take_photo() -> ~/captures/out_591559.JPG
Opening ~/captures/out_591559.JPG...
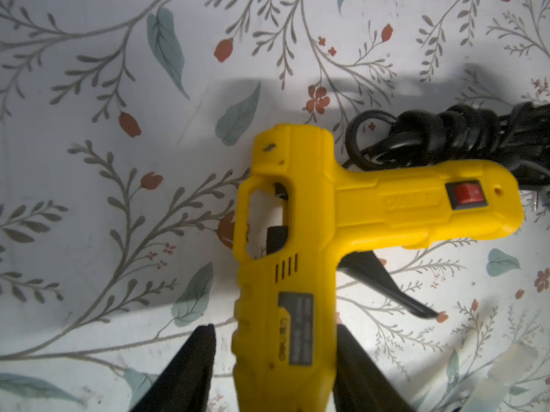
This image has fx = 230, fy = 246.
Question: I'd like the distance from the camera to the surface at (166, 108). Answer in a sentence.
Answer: That's 0.101 m.

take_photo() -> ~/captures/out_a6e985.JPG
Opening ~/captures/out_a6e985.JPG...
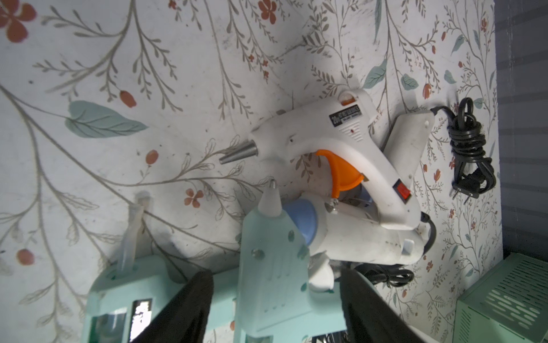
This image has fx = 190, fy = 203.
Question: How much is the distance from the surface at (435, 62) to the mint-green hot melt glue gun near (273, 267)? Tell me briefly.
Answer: Looks like 0.280 m.

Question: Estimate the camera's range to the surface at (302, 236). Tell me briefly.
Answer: Approximately 0.102 m.

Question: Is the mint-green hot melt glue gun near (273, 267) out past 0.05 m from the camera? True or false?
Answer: True

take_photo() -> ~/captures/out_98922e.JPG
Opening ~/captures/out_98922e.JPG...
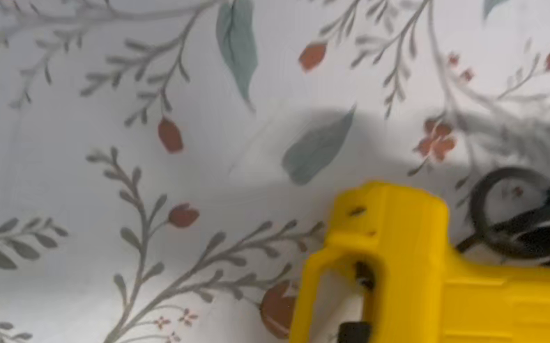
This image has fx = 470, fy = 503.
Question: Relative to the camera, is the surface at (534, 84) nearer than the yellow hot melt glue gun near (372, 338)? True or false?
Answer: False

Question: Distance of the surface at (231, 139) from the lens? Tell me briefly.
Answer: Roughly 0.153 m.

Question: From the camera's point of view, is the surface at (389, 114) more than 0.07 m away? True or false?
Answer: True

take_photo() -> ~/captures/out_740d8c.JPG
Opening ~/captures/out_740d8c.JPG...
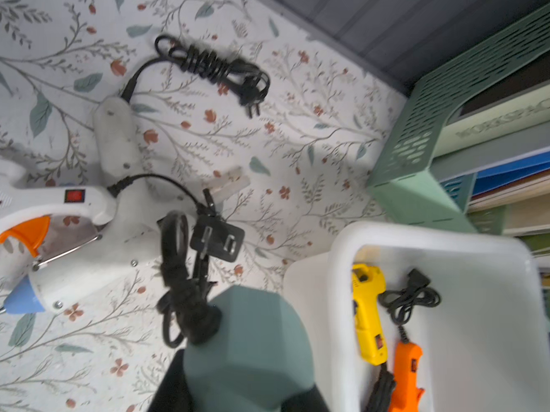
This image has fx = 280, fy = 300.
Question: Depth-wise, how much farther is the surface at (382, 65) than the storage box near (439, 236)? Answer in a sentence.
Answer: The gap is 0.231 m.

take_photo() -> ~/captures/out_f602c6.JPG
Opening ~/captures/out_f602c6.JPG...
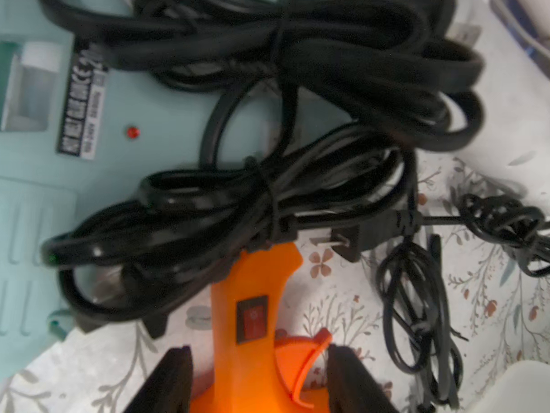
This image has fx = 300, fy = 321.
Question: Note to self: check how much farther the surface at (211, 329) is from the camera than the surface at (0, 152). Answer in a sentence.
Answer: The surface at (211, 329) is farther by 0.060 m.

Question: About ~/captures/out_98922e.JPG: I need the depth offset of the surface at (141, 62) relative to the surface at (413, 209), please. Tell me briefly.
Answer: Close to 0.026 m.

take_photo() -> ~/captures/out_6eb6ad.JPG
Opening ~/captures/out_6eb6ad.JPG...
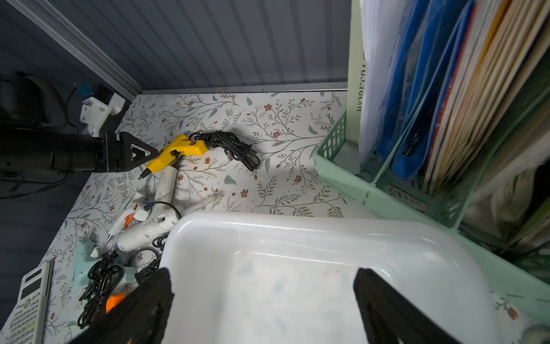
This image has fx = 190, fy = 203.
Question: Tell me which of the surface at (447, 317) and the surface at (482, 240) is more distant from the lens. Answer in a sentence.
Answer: The surface at (482, 240) sits farther back.

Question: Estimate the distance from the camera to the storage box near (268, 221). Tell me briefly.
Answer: Around 0.219 m.

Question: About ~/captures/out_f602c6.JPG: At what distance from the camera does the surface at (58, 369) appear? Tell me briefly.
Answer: 0.105 m or so.

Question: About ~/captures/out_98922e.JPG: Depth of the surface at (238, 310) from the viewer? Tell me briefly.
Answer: 0.145 m, roughly.

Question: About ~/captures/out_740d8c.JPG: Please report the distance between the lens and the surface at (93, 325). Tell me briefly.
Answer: Roughly 0.226 m.

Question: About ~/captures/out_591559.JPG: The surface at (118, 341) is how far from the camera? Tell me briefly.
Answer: Somewhere near 0.104 m.

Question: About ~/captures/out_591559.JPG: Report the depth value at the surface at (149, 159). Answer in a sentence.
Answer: I'd say 0.101 m.

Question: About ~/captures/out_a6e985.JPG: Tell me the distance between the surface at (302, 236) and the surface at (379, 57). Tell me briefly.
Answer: Best guess: 0.178 m.

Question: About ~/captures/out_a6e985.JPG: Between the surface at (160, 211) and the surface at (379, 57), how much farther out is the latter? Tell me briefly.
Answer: 0.064 m farther.

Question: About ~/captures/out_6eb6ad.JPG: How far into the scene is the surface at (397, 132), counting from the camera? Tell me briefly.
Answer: Depth: 0.239 m.

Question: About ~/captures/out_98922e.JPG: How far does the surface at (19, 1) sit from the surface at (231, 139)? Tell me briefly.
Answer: Around 0.073 m.

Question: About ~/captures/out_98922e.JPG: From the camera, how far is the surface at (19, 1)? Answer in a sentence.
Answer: The depth is 0.151 m.

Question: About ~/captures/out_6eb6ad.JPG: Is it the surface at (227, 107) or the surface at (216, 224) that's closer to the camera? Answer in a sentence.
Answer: It looks like the surface at (216, 224) is nearer.

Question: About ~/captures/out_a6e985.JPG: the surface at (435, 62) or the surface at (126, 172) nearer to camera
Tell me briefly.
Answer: The surface at (126, 172).

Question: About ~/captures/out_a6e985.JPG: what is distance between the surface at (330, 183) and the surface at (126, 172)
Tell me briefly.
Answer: Somewhere around 0.151 m.

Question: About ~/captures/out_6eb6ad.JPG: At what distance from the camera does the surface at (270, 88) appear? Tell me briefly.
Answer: Maybe 0.485 m.

